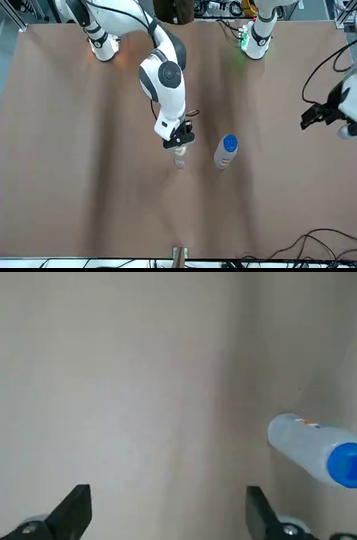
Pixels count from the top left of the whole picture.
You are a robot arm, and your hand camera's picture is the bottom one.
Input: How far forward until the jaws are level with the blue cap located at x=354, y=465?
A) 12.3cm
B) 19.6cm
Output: B) 19.6cm
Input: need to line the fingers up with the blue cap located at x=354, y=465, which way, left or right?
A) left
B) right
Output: B) right
